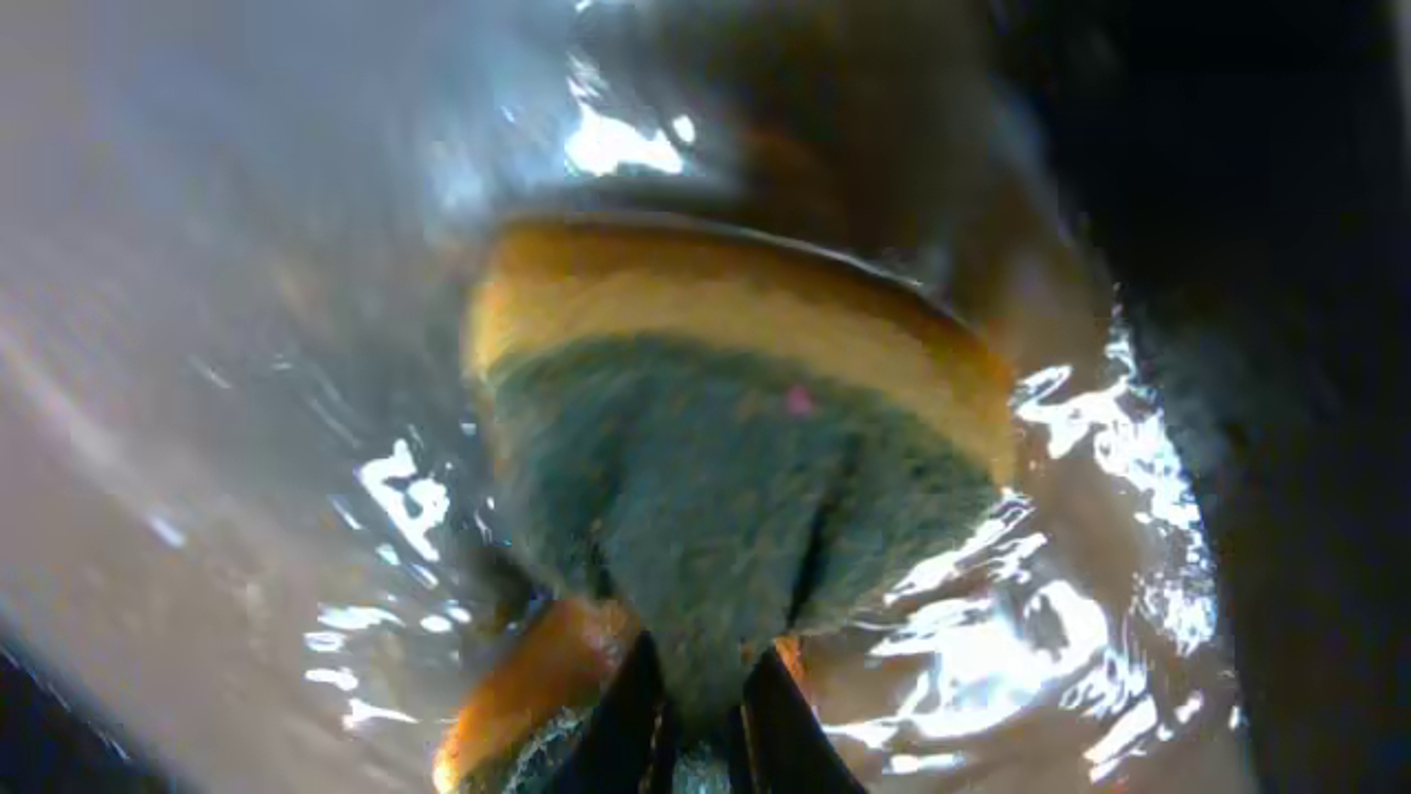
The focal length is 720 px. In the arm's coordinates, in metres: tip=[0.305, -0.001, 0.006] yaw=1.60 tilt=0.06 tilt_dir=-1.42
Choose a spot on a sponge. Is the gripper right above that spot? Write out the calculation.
Sponge: pixel (728, 466)
Where the gripper would land: (697, 656)
Error right in the picture ≈ 0.004 m
Error up in the picture ≈ 0.028 m
Picture right, in the arm's axes = (cos(yaw), sin(yaw)) = (cos(1.60), sin(1.60)) = (-0.029, 1.000)
Picture up, in the arm's axes = (-sin(yaw), cos(yaw)) = (-1.000, -0.029)
Move = error right × picture right + error up × picture up = 0.004 × (-0.029, 1.000) + 0.028 × (-1.000, -0.029) = (-0.028, 0.003) m
New position = tip + move = (0.305, -0.001) + (-0.028, 0.003) = (0.277, 0.002) m
Distance to move = √((-0.028)² + 0.003²) = 0.028 m
Lined up (within 0.02 m)? 0.028 ≥ 0.02, so no
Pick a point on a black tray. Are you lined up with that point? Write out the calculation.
Black tray: pixel (1268, 331)
Where the gripper would land: (697, 656)
Error right in the picture ≈ 0.066 m
Error up in the picture ≈ 0.043 m
Picture right, in the arm's axes = (cos(yaw), sin(yaw)) = (cos(1.60), sin(1.60)) = (-0.029, 1.000)
Picture up, in the arm's axes = (-sin(yaw), cos(yaw)) = (-1.000, -0.029)
Move = error right × picture right + error up × picture up = 0.066 × (-0.029, 1.000) + 0.043 × (-1.000, -0.029) = (-0.045, 0.065) m
New position = tip + move = (0.305, -0.001) + (-0.045, 0.065) = (0.260, 0.064) m
Distance to move = √((-0.045)² + 0.065²) = 0.079 m
Lined up (within 0.02 m)? 0.079 ≥ 0.02, so no
